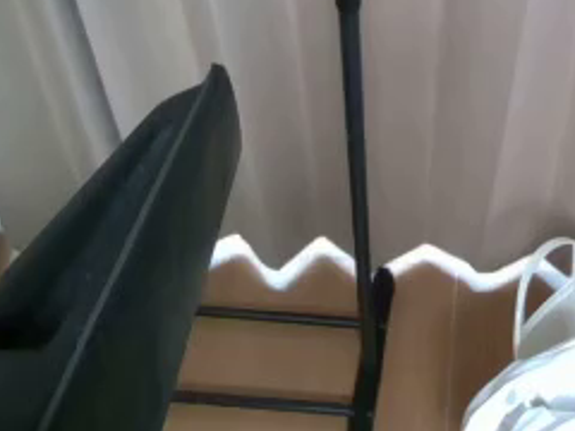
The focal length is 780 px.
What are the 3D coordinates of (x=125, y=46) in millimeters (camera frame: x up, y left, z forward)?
(240, 221, 1161)

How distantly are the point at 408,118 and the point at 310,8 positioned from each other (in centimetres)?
24.1

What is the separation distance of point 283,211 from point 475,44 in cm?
49.3

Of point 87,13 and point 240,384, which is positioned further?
point 240,384

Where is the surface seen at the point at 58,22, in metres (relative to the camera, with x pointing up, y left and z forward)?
(0.264, 0.301, 1.128)

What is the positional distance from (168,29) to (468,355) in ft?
2.403

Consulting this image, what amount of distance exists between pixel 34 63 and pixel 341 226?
1.875 ft

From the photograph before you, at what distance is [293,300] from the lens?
4.873 feet

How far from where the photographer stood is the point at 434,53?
44.81 inches

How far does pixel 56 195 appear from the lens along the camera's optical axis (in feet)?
4.965

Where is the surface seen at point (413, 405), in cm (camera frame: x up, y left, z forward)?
(-31.6, -21.2, 131.8)

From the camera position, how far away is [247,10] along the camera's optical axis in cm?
109.3

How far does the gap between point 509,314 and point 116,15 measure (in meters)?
0.834

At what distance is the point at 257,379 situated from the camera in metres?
1.390

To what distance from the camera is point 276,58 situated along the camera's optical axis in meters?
1.173

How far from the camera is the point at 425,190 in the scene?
1373 mm

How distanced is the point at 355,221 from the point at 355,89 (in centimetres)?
22.6

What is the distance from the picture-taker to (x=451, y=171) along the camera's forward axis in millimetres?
1299

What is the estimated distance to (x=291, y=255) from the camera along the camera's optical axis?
1502 millimetres
